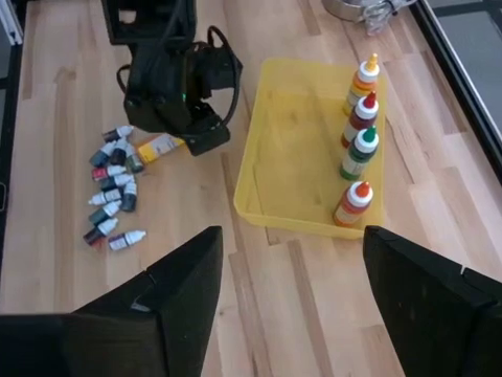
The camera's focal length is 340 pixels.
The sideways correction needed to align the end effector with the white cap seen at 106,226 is 0.233 metres left.
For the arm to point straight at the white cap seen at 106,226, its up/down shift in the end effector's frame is 0.160 metres down.
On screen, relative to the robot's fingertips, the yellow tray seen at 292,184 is higher.
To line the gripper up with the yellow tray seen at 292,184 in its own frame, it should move 0.025 metres right and 0.121 metres down.
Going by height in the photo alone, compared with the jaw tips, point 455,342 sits lower.
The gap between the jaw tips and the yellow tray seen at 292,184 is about 0.397 metres.
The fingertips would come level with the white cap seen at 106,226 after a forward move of 0.318 metres.
